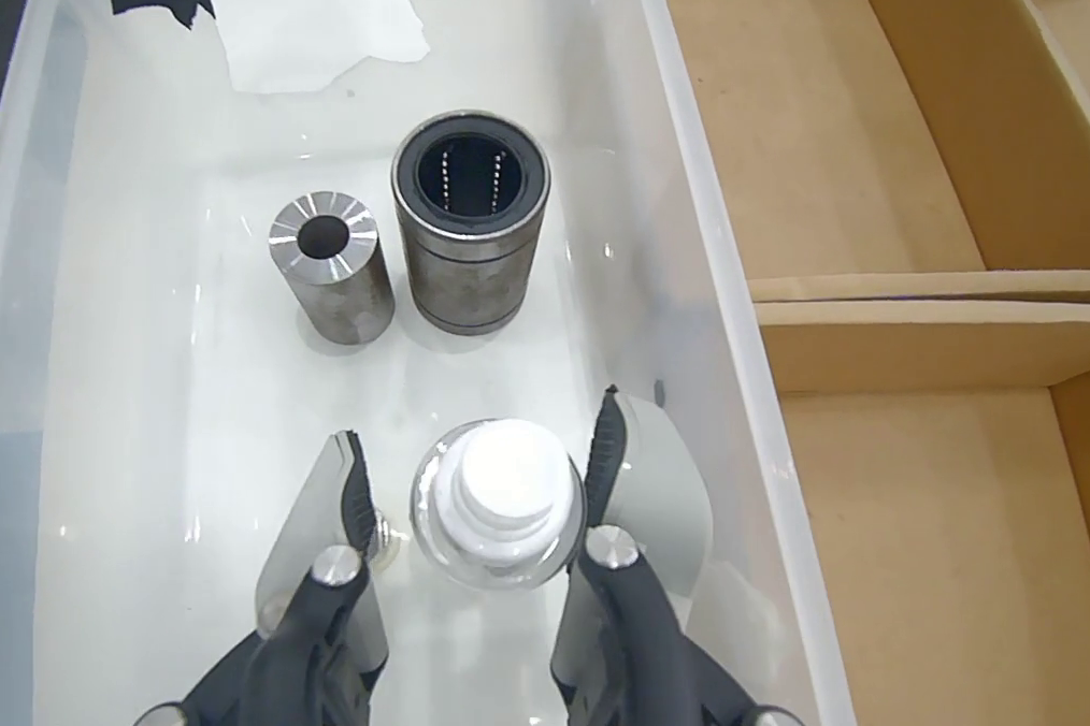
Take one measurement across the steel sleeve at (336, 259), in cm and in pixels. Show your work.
True size ≈ 5.9 cm
Endpoints: (299, 197), (380, 334)
Apparent size = √((380 - 299)² + (334 - 197)²) = 159 px
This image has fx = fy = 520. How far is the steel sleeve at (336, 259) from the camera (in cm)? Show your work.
Depth = focal length × true size / apparent size = 520 × 5.9 / 159 = 19.3 cm
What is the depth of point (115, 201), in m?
0.187
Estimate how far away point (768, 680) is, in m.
0.118
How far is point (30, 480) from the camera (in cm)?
12.9
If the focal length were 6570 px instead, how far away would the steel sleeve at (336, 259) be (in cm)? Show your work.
Depth = focal length × true size / apparent size = 6570 × 5.9 / 159 = 243.8 cm
